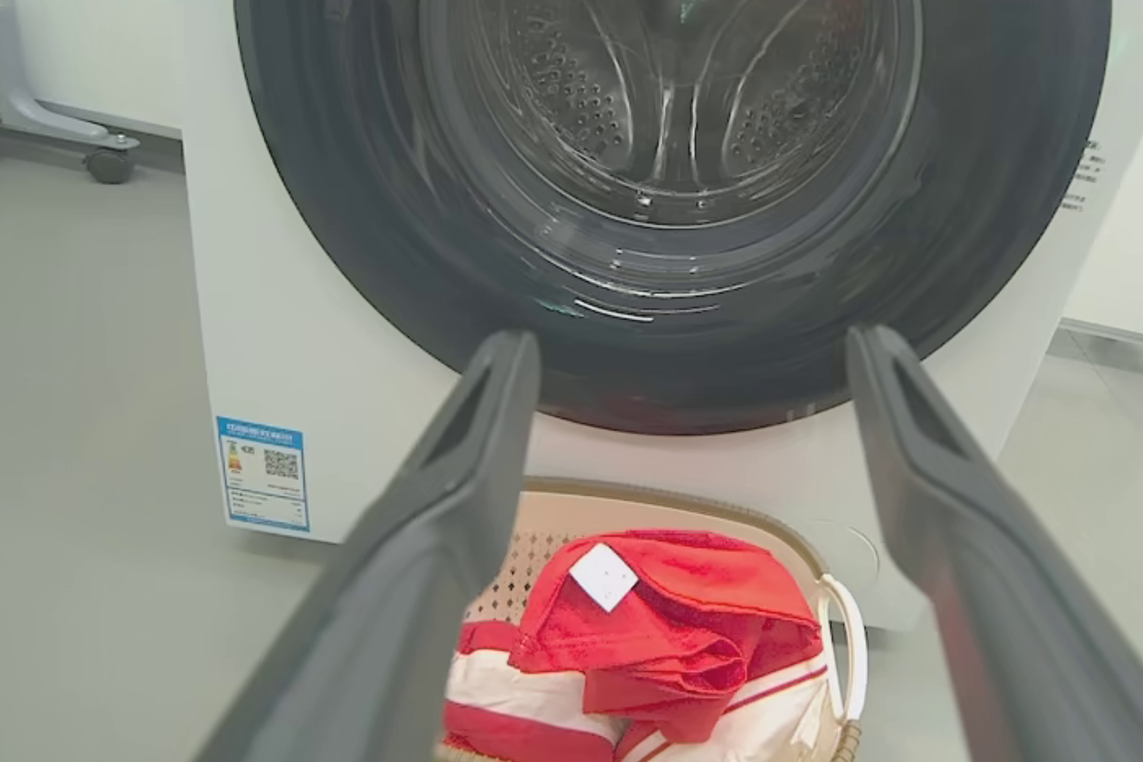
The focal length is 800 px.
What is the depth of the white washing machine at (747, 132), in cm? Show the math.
True size ≈ 61.4 cm
Edges: (186, 132), (1140, 132)
Apparent size = 1140 - 186 = 954 px
Depth = focal length * true size / apparent size = 800 * 61.4 / 954 = 51.5 cm
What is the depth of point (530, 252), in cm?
54.1
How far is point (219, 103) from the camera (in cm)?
51.2
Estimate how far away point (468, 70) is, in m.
0.519
